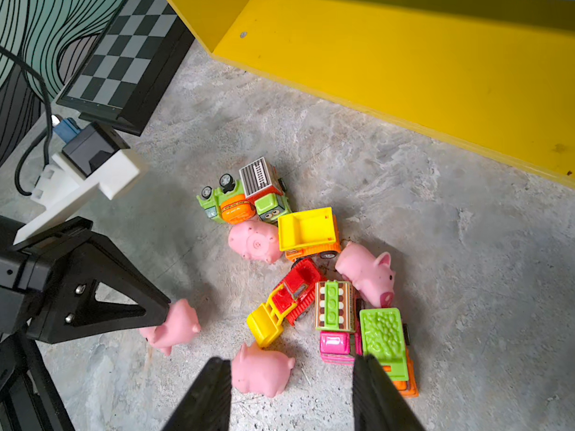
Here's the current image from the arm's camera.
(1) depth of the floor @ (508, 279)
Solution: 205 millimeters
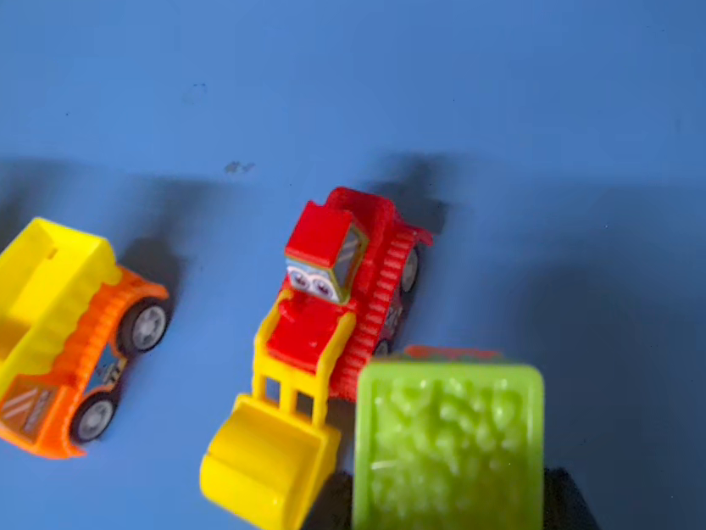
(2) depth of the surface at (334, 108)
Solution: 183 millimeters
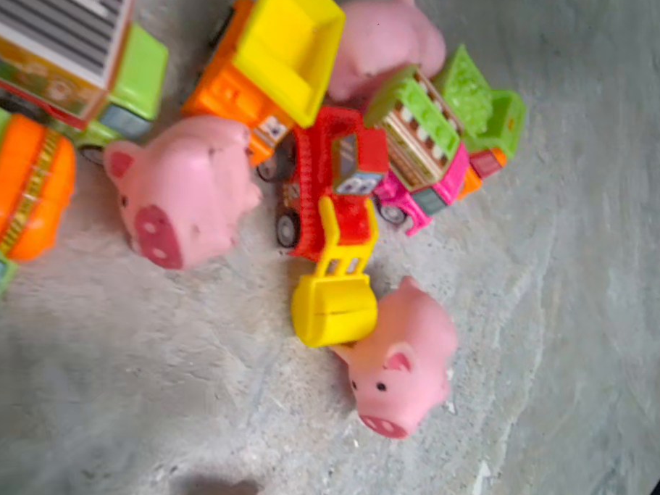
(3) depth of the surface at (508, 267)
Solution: 249 millimeters
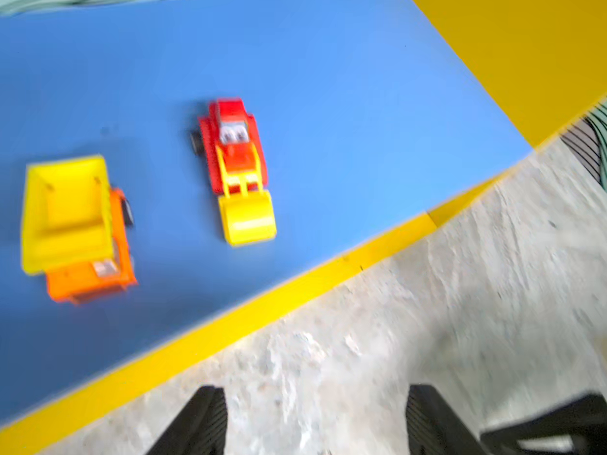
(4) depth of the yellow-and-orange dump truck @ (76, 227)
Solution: 125 millimeters
